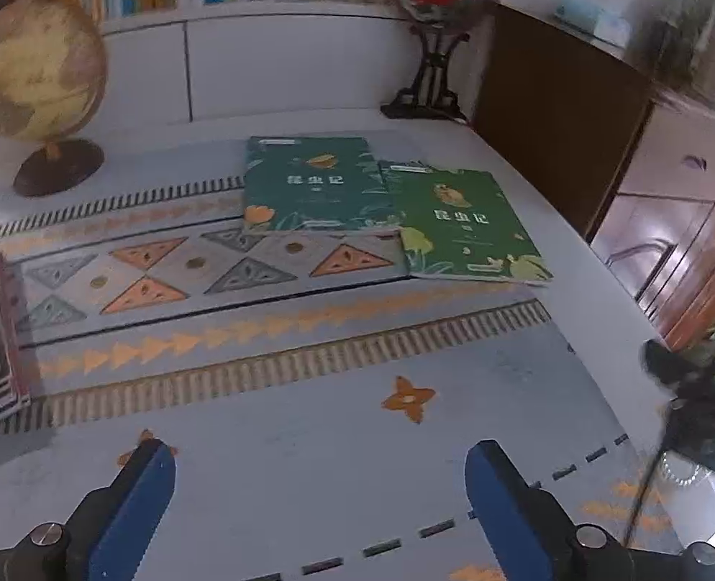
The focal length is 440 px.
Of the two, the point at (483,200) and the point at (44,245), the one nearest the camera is the point at (44,245).
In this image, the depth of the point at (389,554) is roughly 24.5 cm.
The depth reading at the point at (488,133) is 76.9 cm.
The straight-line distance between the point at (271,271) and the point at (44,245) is 26.5 cm.
